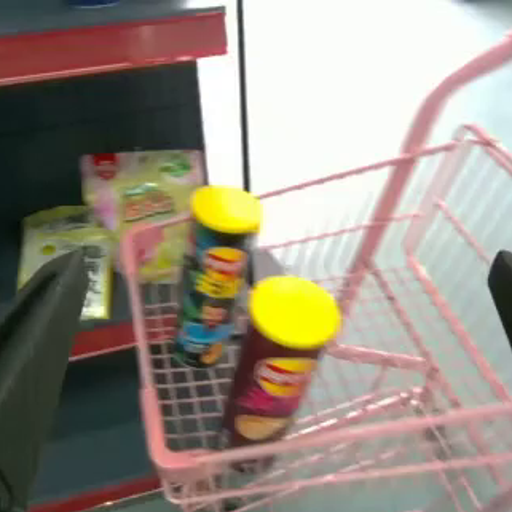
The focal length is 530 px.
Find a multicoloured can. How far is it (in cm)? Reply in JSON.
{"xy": [224, 206], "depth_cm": 46.8}
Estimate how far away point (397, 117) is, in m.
2.28
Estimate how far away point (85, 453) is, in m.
1.01
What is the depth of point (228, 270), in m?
0.49
